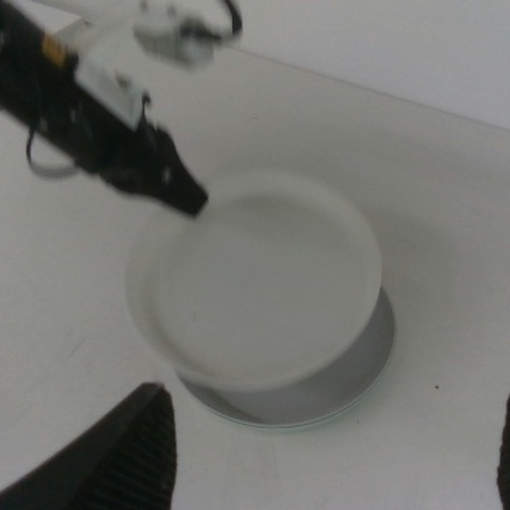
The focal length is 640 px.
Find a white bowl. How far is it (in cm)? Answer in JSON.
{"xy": [264, 284], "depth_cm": 49.2}
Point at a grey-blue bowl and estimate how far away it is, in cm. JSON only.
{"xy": [370, 353], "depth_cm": 51.6}
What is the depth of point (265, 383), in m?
0.439
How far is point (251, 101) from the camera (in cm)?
76.0
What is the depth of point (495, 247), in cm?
58.6
